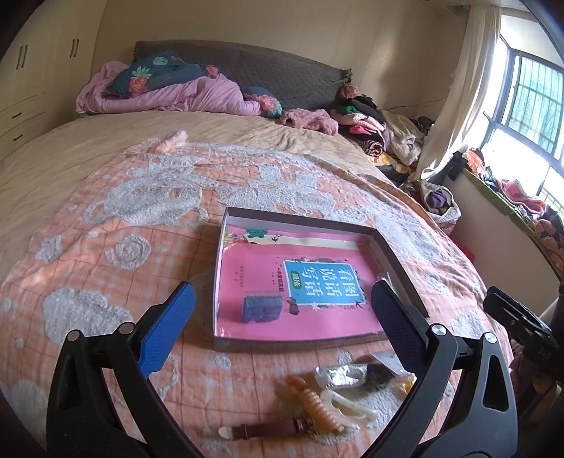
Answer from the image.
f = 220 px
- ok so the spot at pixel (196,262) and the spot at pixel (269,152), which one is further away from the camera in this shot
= spot at pixel (269,152)
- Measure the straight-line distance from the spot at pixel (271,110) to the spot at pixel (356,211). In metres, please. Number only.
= 1.143
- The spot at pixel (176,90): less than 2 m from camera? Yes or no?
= yes
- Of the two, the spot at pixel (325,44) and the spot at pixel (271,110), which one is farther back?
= spot at pixel (325,44)
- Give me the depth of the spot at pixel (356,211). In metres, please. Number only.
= 0.554
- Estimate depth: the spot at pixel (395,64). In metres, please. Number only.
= 1.712
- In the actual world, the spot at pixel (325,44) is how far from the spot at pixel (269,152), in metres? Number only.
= 1.853
